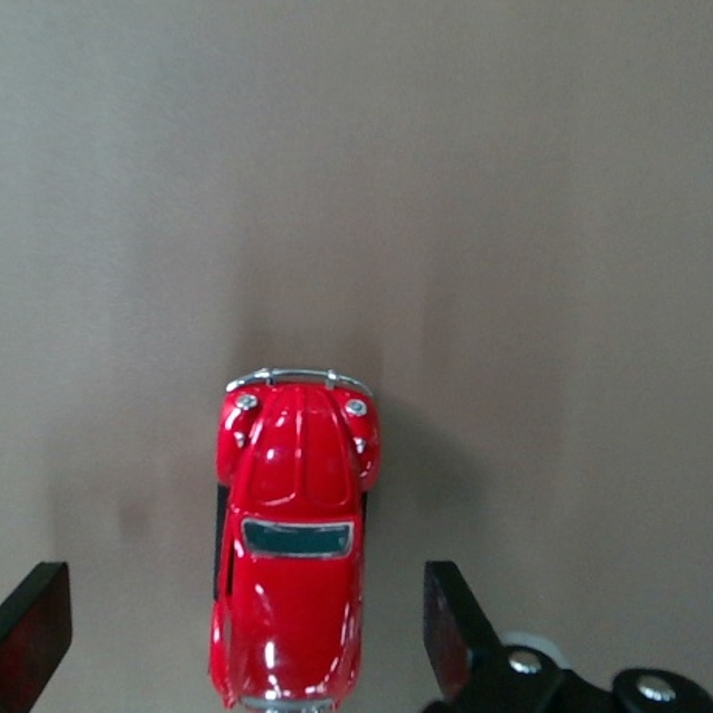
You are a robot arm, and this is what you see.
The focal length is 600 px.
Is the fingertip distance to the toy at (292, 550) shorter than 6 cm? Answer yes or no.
Yes
